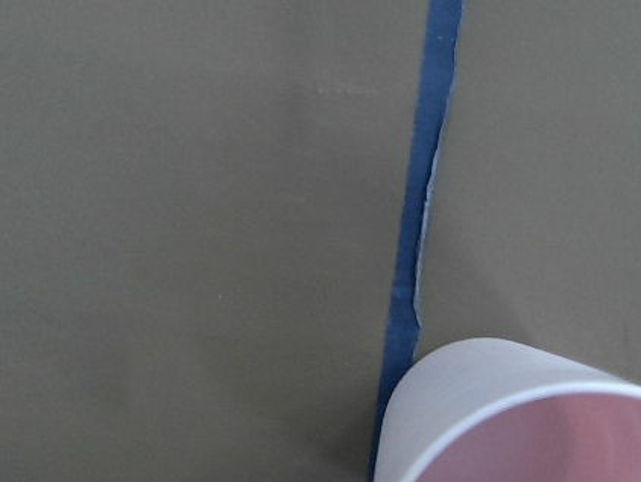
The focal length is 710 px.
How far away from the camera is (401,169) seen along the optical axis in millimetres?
203

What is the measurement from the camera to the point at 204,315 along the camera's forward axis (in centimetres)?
20.8

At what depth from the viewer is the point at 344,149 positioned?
0.20 metres

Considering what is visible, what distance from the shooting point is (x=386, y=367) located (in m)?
0.21

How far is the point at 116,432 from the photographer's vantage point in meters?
0.21

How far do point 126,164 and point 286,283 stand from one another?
58 millimetres

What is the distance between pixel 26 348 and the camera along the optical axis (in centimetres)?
20.9

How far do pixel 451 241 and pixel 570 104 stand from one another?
0.05 m

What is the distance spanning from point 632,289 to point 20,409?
182mm

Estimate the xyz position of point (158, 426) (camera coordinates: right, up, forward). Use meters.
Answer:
(-0.047, -0.054, 0.210)

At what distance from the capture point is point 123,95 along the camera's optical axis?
0.20 metres

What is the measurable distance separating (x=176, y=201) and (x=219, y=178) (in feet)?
0.05

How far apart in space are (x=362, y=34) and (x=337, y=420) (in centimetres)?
11.2

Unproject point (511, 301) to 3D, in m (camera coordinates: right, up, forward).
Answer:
(0.055, -0.017, 0.206)

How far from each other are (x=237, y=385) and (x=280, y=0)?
11.2 centimetres

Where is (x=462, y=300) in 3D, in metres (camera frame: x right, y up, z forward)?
(0.041, -0.017, 0.206)

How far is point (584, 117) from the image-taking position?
0.662 feet

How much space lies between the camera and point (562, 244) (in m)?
0.20
